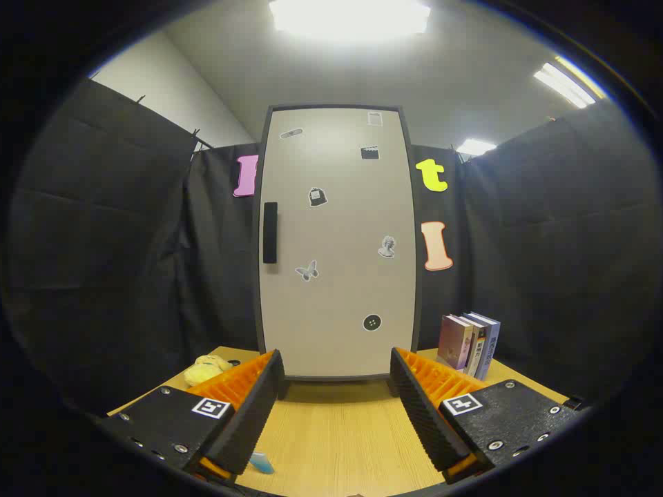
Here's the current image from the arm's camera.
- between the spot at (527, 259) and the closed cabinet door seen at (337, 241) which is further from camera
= spot at (527, 259)
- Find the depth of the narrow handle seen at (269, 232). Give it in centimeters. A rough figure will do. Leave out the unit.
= 45
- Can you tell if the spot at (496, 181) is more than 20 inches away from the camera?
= Yes
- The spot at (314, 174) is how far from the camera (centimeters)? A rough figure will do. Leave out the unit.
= 47
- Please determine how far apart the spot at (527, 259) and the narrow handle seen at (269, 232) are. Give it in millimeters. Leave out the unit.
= 1206
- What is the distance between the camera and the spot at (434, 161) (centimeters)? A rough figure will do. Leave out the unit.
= 127
